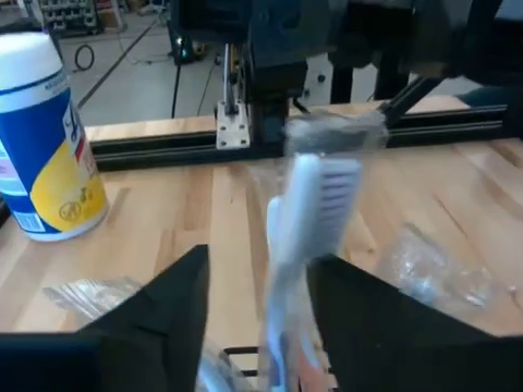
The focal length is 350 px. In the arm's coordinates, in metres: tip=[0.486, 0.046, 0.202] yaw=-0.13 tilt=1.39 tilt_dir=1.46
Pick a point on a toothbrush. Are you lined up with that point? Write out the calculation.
Toothbrush: at (304, 235)
Where the gripper would land if it went straight down: below the image
Offset right in the image ~ 0.015 m
Offset up in the image ~ 0.002 m
Image right, in the arm's axes = (cos(yaw), sin(yaw)) = (cos(-0.13), sin(-0.13)) = (0.992, -0.130)
Image up, in the arm's axes = (-sin(yaw), cos(yaw)) = (0.130, 0.992)
Move = offset right * image right + offset up * image up = 0.015 * (0.992, -0.130) + 0.002 * (0.130, 0.992) = (0.015, 0.000) m
Goal = tip + move = (0.486, 0.046) + (0.015, 0.000) = (0.501, 0.046) m
Distance to move = sqrt(0.015**2 + 0.000**2) = 0.015 m
Lined up (within 0.02 m)? 0.015 < 0.02, so yes
